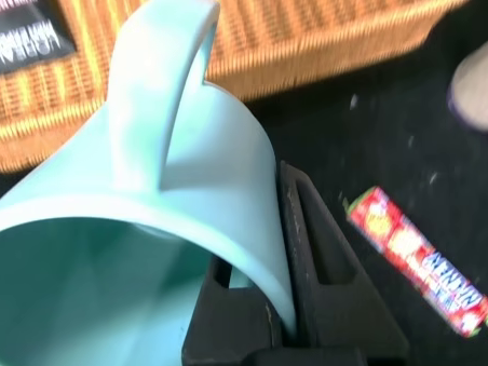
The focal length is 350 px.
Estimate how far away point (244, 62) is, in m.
0.230
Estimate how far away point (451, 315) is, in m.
0.259
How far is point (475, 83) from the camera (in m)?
0.260
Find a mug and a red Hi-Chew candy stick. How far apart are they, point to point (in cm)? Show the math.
Mug: pixel (70, 276), depth ≈ 12.4 cm
Red Hi-Chew candy stick: pixel (461, 305), depth ≈ 25.7 cm
Offset across the image ≈ 23.1 cm
Depth offset = 25.7 − 12.4 = 13.3 cm
Distance = √(offset across the image² + depth offset²) = √(23.1² + 13.3²) = 26.7 cm
